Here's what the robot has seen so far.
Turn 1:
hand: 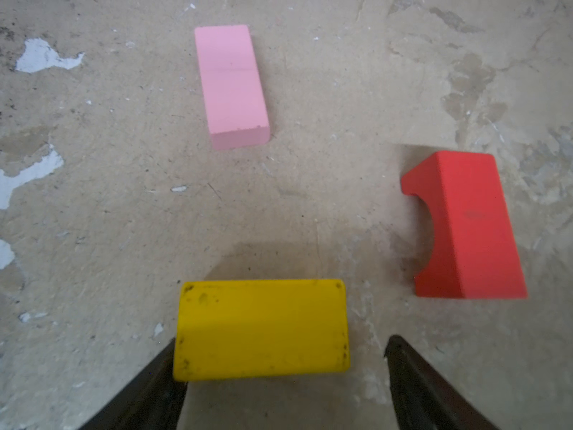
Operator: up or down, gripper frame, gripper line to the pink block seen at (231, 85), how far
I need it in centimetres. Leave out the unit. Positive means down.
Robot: -8.7
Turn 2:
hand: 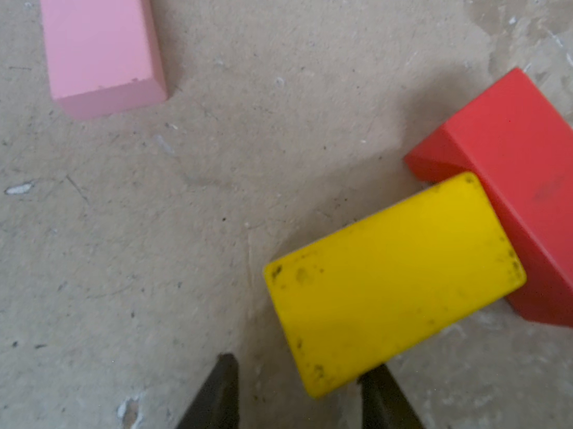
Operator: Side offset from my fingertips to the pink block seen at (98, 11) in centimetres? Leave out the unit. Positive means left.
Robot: 5.9
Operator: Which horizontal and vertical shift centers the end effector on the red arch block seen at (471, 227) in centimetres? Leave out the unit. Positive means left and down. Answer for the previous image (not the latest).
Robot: -7.8, -3.8
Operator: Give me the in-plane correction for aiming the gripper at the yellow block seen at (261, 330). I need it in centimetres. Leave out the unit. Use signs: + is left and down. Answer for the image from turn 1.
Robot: 0.7, -1.8
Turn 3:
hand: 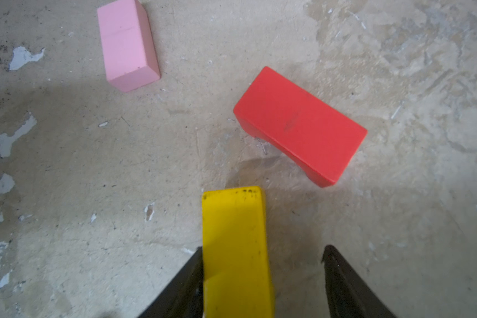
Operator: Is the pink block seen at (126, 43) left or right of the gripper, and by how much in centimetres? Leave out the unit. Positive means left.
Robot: 9.3
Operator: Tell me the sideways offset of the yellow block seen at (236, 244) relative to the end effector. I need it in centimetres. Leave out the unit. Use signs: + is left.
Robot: 1.2
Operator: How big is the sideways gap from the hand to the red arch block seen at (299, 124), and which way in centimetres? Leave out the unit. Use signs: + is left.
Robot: -1.8
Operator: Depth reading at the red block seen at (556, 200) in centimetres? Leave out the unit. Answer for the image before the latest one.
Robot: 8.8
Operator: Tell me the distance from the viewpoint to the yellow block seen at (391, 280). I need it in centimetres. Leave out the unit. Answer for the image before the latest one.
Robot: 8.1
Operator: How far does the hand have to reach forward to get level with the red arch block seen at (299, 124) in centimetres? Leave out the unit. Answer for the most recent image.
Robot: 2.4
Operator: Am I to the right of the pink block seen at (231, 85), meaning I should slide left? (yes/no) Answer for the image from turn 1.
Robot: yes
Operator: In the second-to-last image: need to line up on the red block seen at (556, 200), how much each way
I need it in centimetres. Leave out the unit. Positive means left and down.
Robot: -6.6, -4.3
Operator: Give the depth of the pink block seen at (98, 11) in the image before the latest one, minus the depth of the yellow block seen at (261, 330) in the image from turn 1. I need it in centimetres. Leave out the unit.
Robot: 2.6
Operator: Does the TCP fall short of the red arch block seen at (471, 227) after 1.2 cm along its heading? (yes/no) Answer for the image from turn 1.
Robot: yes
